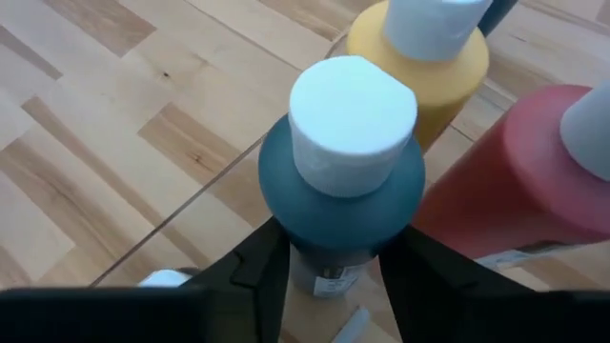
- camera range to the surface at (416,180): 3.2 inches
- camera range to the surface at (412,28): 3.3 inches
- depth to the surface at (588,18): 11.6 inches
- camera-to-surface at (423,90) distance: 3.5 inches
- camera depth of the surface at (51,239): 8.7 inches
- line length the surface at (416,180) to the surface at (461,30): 1.6 inches
